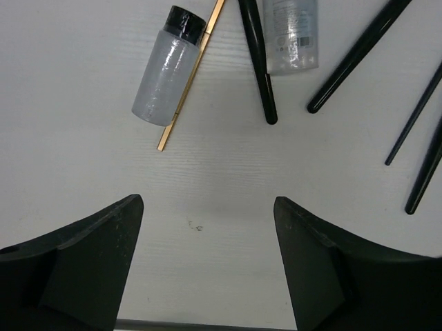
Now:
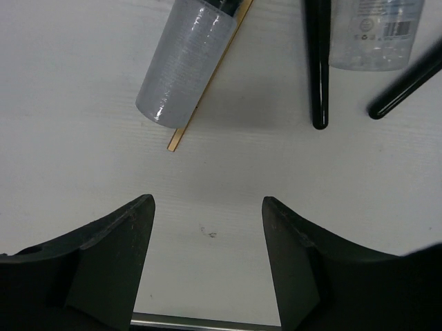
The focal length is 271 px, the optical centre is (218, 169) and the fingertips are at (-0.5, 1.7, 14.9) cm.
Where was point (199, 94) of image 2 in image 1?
[178, 99]
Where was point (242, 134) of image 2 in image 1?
[215, 133]
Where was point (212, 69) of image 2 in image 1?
[185, 82]
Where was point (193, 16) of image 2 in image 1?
[168, 45]
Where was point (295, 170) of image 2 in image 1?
[261, 162]
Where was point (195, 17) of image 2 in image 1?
[169, 46]
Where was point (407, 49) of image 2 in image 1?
[314, 55]
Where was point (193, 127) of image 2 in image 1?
[176, 131]
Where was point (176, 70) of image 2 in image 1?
[159, 82]
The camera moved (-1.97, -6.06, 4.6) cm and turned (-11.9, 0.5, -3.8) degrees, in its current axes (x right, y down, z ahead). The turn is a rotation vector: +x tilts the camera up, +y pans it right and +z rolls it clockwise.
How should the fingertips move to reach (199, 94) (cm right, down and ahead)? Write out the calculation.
In image 1: (178, 99)
Lens distortion: small
Corrected for the turn = (178, 99) rotated by (11.9, -0.5, 3.8) degrees = (179, 32)
Parallax in y = 32 - 94 = -62 px
Pixels from centre = 32 - 169 = -137 px
Depth = (focal length × move down - pixels from centre × move ahead) / parallax = (271 × (-6.06) - (-137) × 4.6) / (-62) = (-1642.26 - (-630.2)) / (-62) = -1012.06 / (-62) = 16.3 cm
Right of the camera = (x - centre x) × depth / focal length = (199 - 218) × 16.3 / 271 = -1.1 cm
Down from the camera = (y - centre y) × depth / focal length = (94 - 169) × 16.3 / 271 = -4.5 cm
From the fingertips = (right, down, depth) - fingertips = (-1.1, -4.5, 16.3) - (-0.5, 1.7, 14.9) = (-0.6, -6.2, 1.4) cm
Between the fingers? no
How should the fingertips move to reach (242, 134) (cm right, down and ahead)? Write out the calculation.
In image 1: (215, 133)
Lens distortion: small
Corrected for the turn = (215, 133) rotated by (11.9, -0.5, 3.8) degrees = (217, 73)
Parallax in y = 73 - 134 = -61 px
Pixels from centre = 73 - 169 = -96 px
Depth = (focal length × move down - pixels from centre × move ahead) / parallax = (271 × (-6.06) - (-96) × 4.6) / (-61) = (-1642.26 - (-441.6)) / (-61) = -1200.66 / (-61) = 19.7 cm
Right of the camera = (x - centre x) × depth / focal length = (242 - 218) × 19.7 / 271 = 1.7 cm
Down from the camera = (y - centre y) × depth / focal length = (134 - 169) × 19.7 / 271 = -2.5 cm
From the fingertips = (right, down, depth) - fingertips = (1.7, -2.5, 19.7) - (-0.5, 1.7, 14.9) = (2.2, -4.2, 4.8) cm
Between the fingers? no
